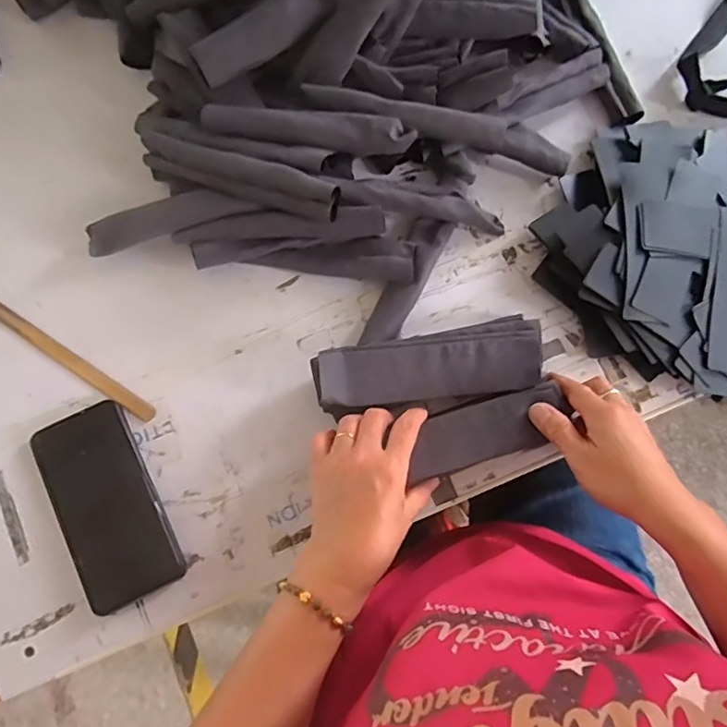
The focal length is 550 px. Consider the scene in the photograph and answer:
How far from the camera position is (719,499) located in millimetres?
1221

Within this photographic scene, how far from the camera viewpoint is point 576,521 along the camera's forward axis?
1.752ft

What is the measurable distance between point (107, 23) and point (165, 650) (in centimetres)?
112.0

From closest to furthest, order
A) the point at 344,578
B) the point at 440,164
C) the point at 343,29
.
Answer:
the point at 344,578 → the point at 343,29 → the point at 440,164

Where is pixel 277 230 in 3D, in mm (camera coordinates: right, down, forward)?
(-74, -114, 495)

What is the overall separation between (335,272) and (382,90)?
0.160 meters

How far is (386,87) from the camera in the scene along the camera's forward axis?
494 millimetres

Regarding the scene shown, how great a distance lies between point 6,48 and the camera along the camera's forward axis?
586mm

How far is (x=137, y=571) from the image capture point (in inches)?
17.72

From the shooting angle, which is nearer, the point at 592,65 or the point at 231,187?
the point at 231,187

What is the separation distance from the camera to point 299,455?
1.599ft

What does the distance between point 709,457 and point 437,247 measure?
1.098 metres

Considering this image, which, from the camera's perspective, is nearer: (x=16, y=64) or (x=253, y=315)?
(x=253, y=315)

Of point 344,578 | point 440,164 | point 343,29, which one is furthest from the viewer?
point 440,164

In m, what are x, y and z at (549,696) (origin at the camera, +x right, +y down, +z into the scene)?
(0.087, 0.157, 0.243)

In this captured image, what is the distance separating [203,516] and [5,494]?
169mm

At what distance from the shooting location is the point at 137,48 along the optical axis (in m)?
0.556

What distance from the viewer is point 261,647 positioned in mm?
367

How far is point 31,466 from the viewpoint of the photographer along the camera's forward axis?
475 mm

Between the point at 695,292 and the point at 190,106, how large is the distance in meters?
0.486

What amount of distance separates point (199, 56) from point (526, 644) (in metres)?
0.512

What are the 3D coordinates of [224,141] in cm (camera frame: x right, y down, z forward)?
(-11.5, -18.4, 48.6)

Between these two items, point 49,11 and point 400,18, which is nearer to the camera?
point 400,18
